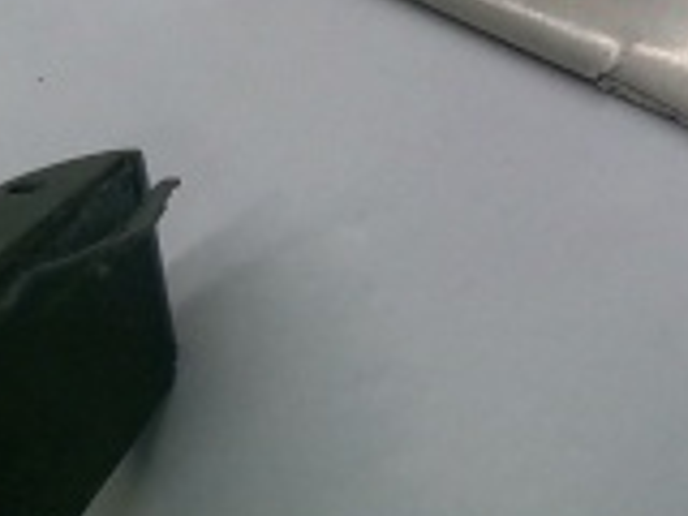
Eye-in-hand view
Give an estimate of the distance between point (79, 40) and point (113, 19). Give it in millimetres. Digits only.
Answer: 5
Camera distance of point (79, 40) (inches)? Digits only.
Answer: 4.7
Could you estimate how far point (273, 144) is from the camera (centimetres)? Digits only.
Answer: 11.0
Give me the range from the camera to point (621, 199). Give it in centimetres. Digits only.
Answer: 9.8
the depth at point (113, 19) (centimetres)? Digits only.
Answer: 12.0
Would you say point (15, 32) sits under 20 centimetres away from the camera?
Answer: Yes
